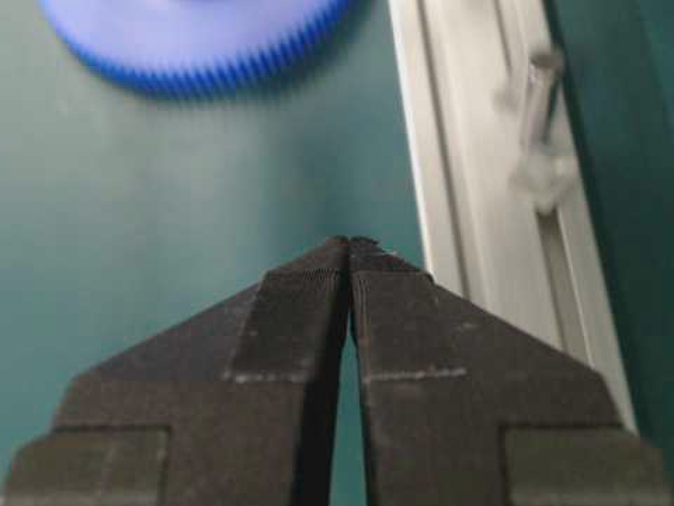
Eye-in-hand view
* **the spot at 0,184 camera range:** 38.2cm
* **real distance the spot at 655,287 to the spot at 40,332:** 23.1cm
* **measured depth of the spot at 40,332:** 35.5cm
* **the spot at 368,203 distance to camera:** 35.6cm
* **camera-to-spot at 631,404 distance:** 30.1cm
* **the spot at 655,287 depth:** 32.8cm
